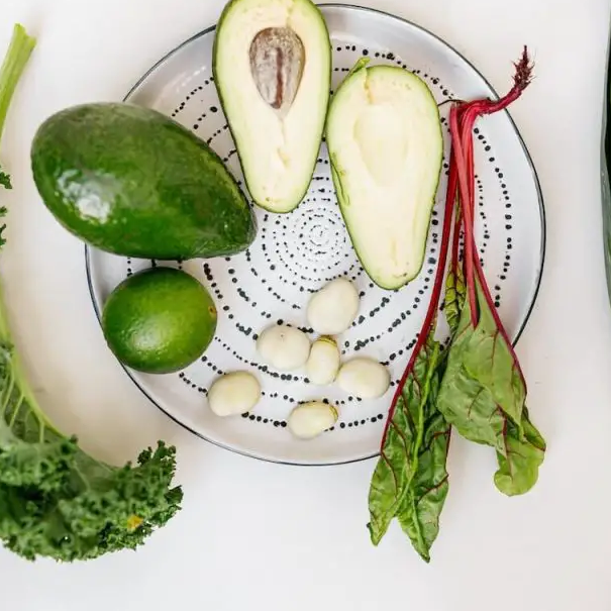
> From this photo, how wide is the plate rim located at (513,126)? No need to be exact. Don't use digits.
two hundred forty-one millimetres
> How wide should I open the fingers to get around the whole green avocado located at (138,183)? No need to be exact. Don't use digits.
seventy-one millimetres
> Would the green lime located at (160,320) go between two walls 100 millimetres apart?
yes
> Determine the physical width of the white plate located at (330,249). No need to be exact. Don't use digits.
two hundred fifty millimetres
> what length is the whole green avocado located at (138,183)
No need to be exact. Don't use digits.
one hundred sixteen millimetres
